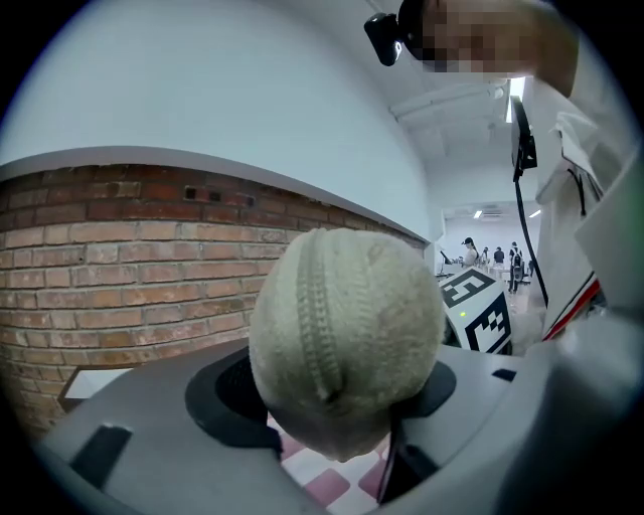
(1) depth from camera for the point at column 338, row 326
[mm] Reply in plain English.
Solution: 68 millimeters from the camera.
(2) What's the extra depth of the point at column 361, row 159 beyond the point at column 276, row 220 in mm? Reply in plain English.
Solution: That's about 157 millimeters.
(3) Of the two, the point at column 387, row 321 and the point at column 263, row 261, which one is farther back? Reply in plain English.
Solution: Farther: the point at column 263, row 261
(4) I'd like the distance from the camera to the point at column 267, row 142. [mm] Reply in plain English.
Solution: Approximately 363 millimeters.
